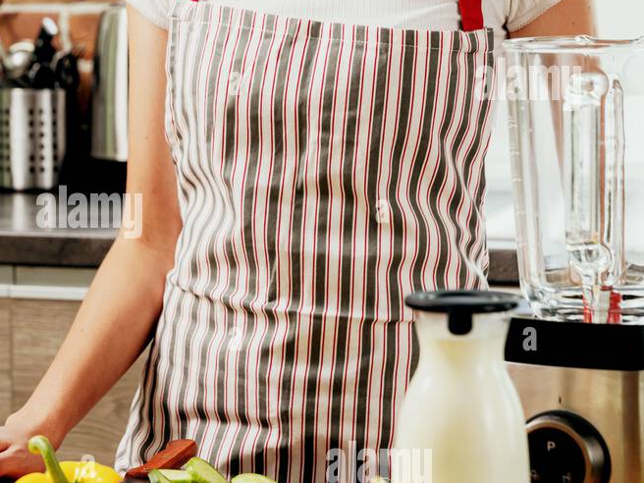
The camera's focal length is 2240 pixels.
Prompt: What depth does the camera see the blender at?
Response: 1.88 meters

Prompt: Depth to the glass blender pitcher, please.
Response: 1.89 meters

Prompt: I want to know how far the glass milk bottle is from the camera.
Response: 1.48 meters

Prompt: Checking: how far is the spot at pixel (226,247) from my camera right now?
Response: 2.22 meters

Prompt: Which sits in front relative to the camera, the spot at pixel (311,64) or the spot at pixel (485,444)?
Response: the spot at pixel (485,444)

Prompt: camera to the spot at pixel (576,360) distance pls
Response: 1.72 meters

